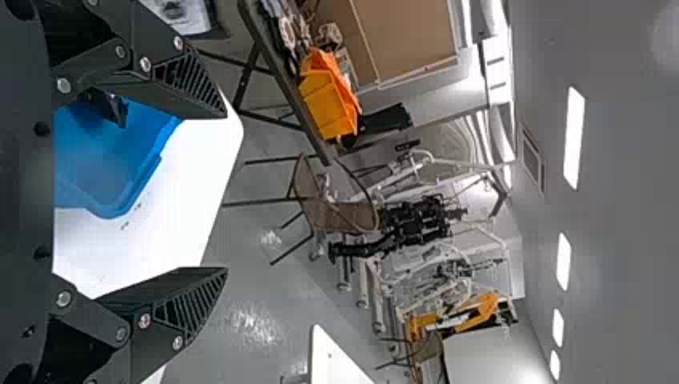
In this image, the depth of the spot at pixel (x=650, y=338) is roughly 133.0 inches.
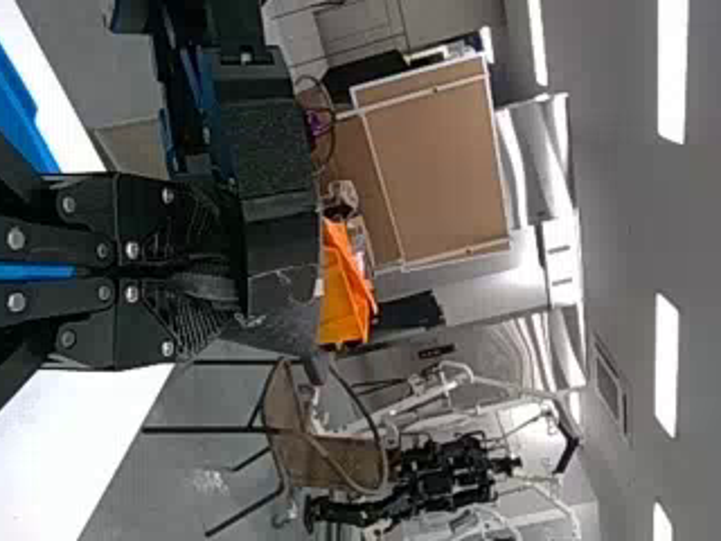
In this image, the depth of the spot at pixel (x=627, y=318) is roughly 157.3 inches.
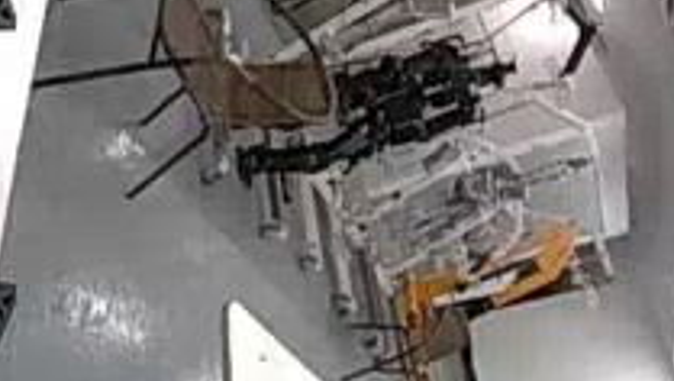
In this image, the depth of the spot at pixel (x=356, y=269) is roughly 204.3 inches.
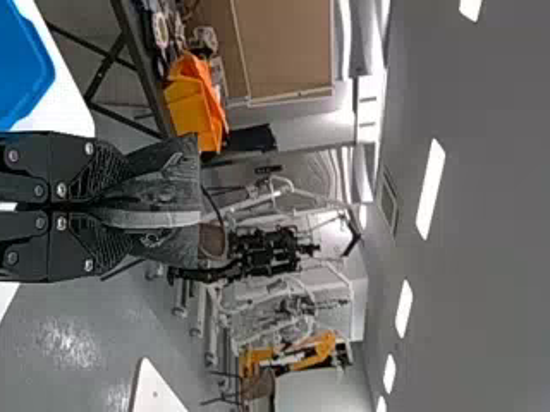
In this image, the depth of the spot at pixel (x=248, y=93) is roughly 146.0 inches.
